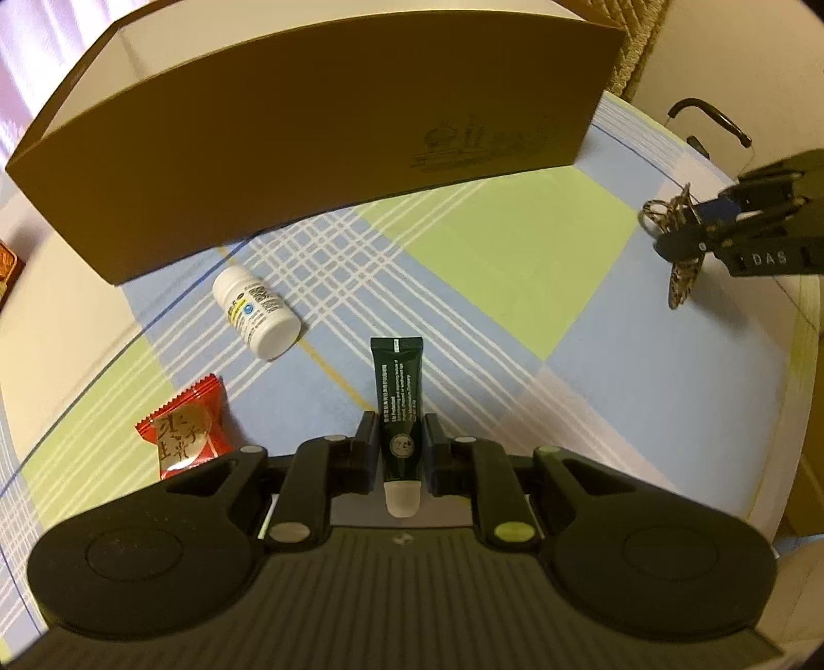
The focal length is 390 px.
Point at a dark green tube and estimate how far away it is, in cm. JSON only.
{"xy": [399, 397], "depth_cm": 14.4}
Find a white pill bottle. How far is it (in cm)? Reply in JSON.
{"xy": [256, 312], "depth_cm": 16.7}
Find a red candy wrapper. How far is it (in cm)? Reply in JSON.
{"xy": [183, 428], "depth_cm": 14.2}
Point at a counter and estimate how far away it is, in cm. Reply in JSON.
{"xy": [515, 243], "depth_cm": 21.7}
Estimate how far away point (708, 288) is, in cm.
20.6
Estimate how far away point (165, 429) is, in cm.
14.1
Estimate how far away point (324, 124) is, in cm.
16.5
